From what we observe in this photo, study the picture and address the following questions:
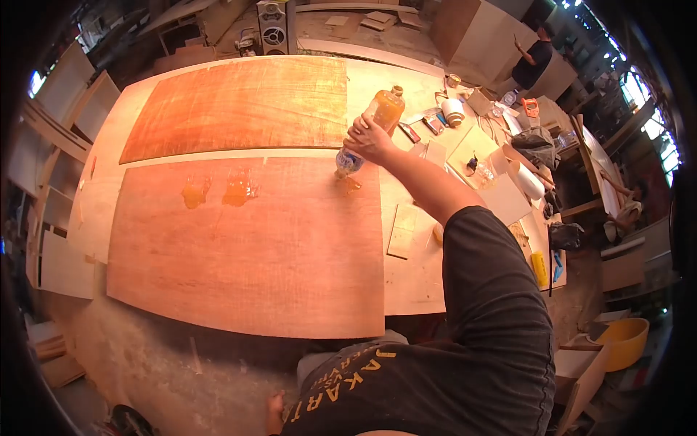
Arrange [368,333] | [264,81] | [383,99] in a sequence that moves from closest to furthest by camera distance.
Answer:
[383,99], [368,333], [264,81]

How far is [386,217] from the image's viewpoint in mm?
747

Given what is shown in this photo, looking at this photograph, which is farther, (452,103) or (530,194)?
(452,103)

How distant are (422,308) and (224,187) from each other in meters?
0.811

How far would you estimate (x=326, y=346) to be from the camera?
0.925m

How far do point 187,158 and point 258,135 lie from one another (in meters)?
0.320

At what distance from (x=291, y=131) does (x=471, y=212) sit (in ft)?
2.370

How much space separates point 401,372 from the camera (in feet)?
0.757

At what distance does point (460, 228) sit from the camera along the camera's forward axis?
0.276 metres

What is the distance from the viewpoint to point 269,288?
0.635m

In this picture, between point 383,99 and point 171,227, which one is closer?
point 383,99

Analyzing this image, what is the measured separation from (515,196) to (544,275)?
0.631 meters

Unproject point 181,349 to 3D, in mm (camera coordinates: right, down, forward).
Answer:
(-1198, 947, 1089)

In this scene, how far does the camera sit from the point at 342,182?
75.1 centimetres

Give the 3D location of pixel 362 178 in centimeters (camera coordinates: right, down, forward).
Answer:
(5.9, -14.5, 76.8)

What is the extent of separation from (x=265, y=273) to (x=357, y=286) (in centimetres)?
28.6

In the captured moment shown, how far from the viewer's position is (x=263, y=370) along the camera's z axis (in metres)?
1.207

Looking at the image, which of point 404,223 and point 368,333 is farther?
point 404,223

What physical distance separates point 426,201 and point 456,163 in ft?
1.995

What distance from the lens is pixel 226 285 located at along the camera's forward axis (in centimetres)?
61.8

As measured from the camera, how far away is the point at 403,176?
16.89 inches

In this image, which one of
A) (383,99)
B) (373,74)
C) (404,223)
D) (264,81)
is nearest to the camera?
(383,99)

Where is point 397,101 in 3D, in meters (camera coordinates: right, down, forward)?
(0.130, -0.300, 0.497)
